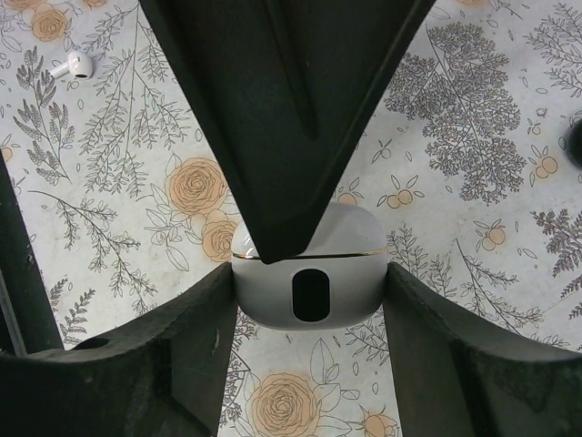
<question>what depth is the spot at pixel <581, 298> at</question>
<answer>223 mm</answer>
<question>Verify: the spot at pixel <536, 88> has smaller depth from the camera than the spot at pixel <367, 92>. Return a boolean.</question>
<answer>false</answer>
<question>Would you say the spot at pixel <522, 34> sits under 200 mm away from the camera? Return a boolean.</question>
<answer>false</answer>
